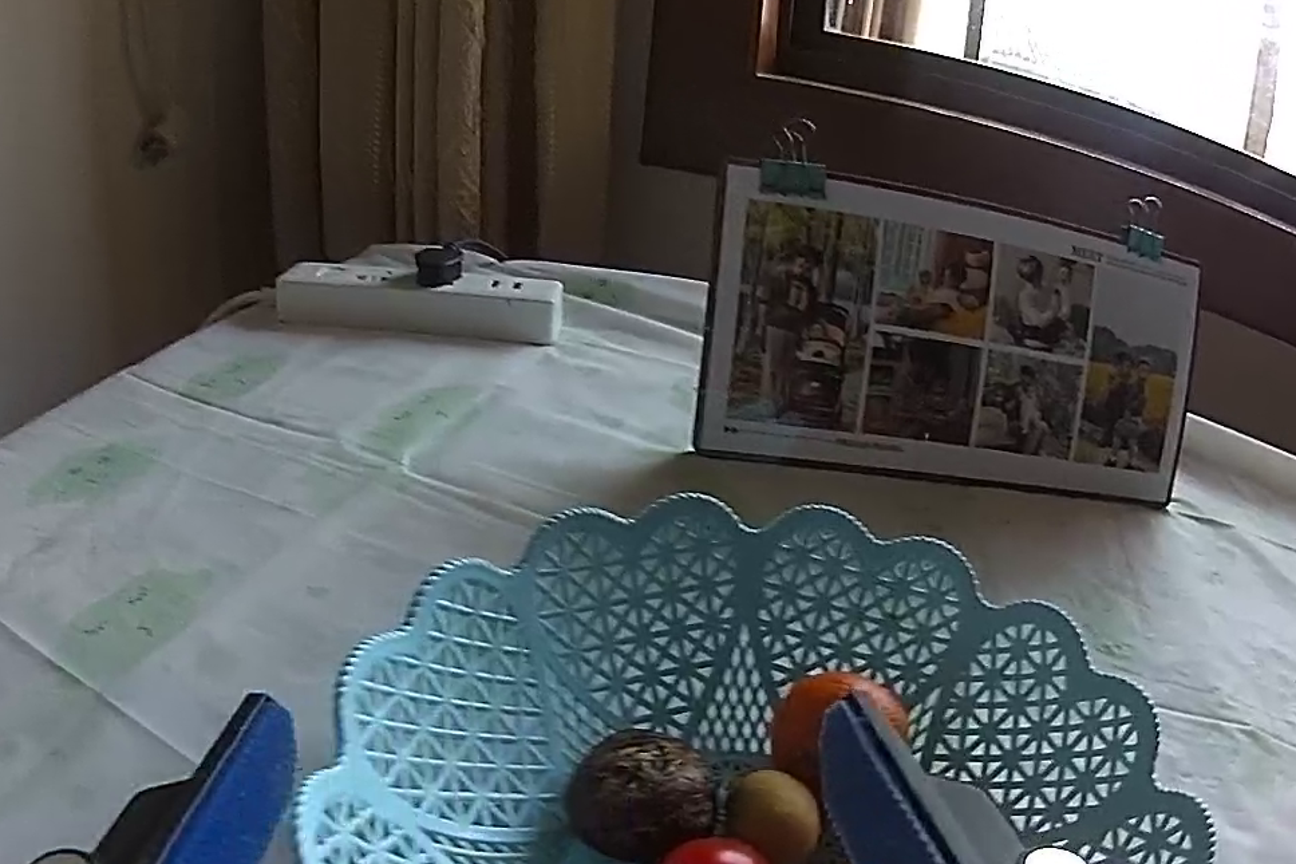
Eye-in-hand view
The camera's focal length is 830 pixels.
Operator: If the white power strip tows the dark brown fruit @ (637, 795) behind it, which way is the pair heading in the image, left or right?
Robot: left
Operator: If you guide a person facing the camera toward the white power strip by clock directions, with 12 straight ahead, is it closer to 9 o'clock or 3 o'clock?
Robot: 3 o'clock
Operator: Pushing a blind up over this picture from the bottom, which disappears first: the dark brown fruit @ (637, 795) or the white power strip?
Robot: the dark brown fruit
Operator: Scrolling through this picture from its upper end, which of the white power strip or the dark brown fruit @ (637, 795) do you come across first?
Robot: the white power strip
